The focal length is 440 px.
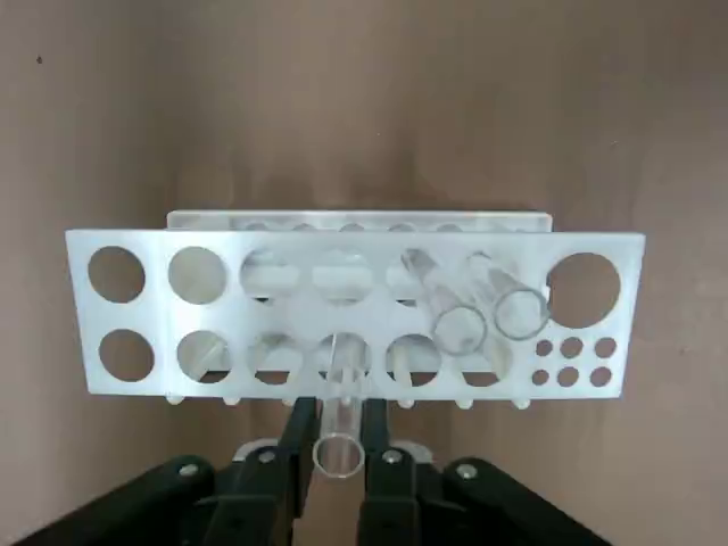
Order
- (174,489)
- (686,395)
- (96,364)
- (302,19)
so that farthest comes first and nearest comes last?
(686,395), (302,19), (96,364), (174,489)

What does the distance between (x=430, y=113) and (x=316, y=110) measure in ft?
0.21

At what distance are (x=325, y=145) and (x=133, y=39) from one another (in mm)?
119

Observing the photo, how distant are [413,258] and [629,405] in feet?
0.70

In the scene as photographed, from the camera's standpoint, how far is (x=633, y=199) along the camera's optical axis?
0.840 ft

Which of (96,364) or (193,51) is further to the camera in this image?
(193,51)

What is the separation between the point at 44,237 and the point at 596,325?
305 mm

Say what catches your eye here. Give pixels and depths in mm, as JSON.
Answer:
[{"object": "test tube rack", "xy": [137, 308], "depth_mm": 175}]

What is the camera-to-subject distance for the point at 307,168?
25.5 centimetres

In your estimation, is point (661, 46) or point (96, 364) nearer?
point (96, 364)

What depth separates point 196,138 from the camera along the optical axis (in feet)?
0.83

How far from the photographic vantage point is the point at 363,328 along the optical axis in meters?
0.17

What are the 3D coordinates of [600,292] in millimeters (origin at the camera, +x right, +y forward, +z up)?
(144, 270, -8)

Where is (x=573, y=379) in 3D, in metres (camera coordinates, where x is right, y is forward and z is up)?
(0.086, 0.182, -0.042)

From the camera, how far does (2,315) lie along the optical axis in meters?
0.28

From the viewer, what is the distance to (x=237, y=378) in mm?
180

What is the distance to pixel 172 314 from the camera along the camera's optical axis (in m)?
0.17

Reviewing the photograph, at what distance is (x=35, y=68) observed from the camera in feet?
0.80
